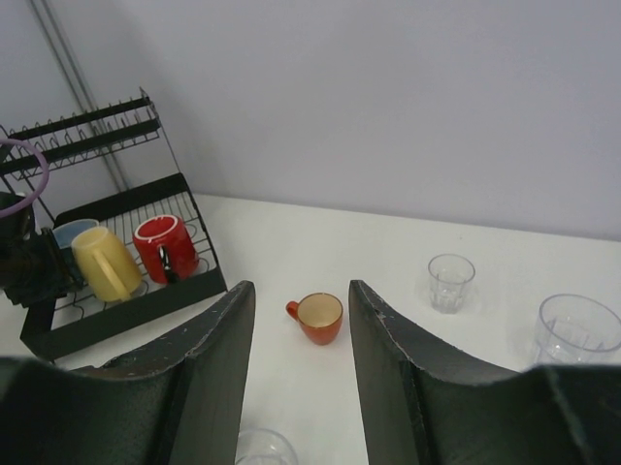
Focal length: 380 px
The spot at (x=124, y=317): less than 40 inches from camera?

yes

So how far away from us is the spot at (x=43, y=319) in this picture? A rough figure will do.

I'd estimate 23 inches.

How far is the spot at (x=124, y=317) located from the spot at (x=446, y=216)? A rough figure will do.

My estimate is 23 inches.

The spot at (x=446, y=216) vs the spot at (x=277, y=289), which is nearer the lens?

I'd say the spot at (x=277, y=289).

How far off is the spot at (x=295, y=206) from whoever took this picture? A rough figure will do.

Depth: 33 inches.

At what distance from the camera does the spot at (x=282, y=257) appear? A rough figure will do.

It's 28 inches away.

